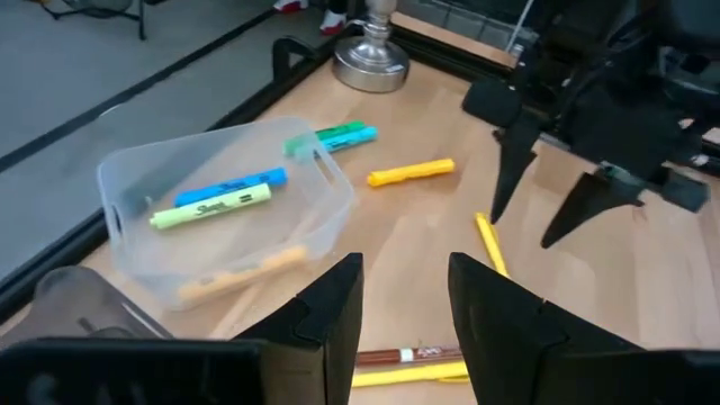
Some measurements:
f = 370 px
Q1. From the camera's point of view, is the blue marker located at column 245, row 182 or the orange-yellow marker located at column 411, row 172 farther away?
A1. orange-yellow marker

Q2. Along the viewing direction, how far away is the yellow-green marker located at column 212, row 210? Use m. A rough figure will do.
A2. 0.38

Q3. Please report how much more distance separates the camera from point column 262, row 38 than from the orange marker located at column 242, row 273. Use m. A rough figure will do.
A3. 2.05

